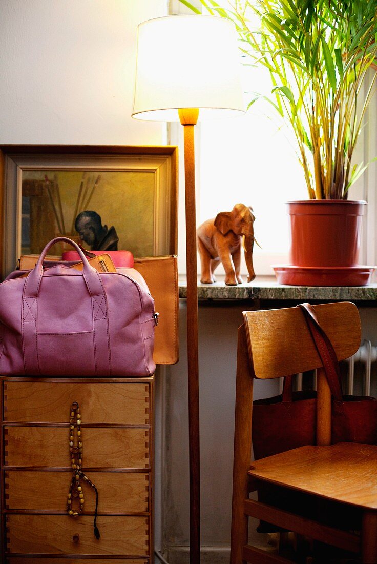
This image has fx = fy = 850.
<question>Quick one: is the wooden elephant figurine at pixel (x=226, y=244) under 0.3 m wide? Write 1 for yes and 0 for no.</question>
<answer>1</answer>
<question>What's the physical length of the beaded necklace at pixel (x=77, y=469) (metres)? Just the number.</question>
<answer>0.37</answer>
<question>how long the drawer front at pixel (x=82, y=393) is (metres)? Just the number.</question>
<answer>0.39</answer>
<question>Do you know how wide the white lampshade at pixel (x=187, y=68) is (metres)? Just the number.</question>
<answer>0.29</answer>
